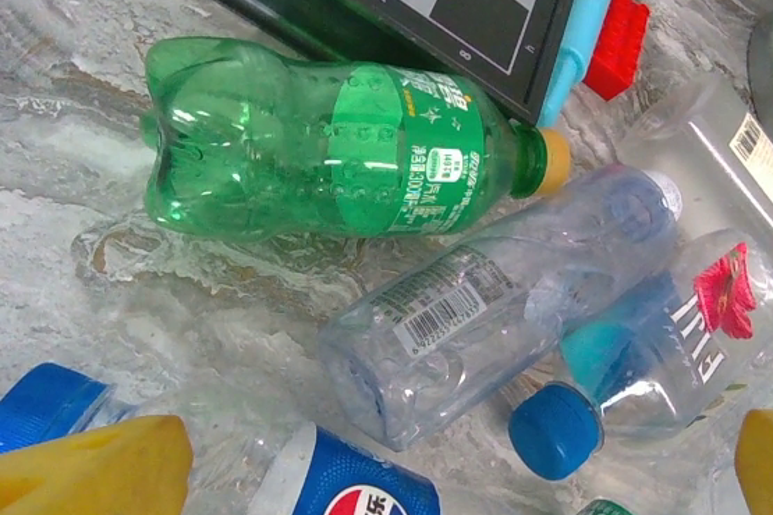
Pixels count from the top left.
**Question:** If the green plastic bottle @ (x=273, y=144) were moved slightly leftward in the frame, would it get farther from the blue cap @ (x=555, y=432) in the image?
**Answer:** Yes.

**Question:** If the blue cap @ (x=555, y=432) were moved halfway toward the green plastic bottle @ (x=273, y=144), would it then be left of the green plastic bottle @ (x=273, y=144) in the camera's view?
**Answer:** No.

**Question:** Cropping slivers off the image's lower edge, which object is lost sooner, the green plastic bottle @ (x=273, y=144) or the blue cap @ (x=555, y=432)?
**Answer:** The blue cap.

